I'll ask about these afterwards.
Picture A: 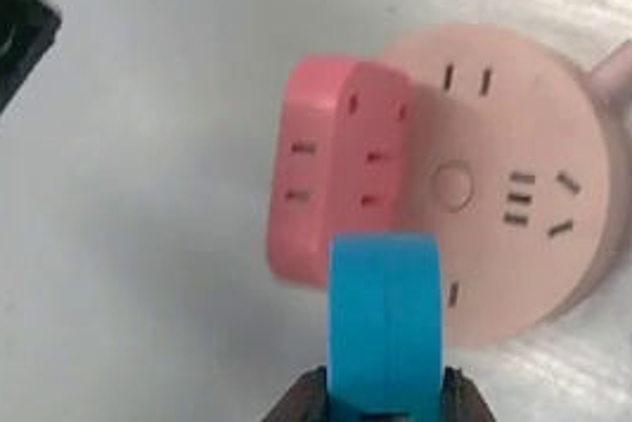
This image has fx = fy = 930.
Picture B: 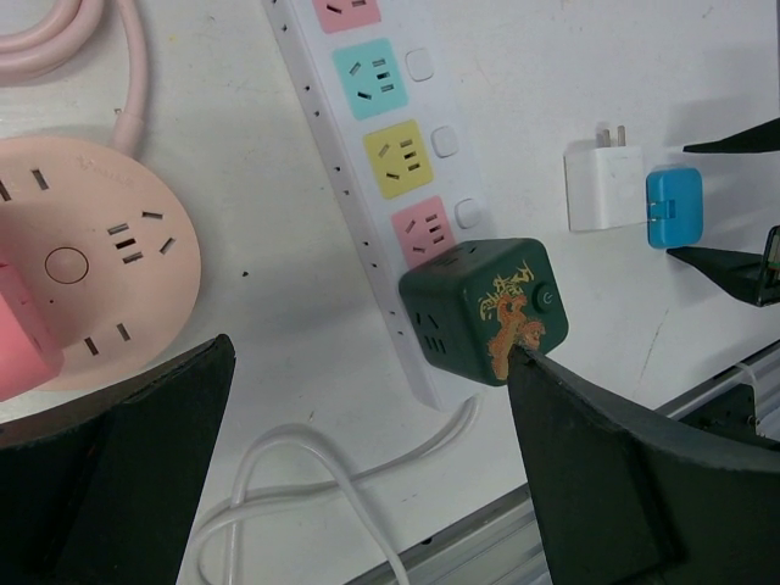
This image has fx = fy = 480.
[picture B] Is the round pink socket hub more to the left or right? Left.
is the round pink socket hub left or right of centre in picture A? Right.
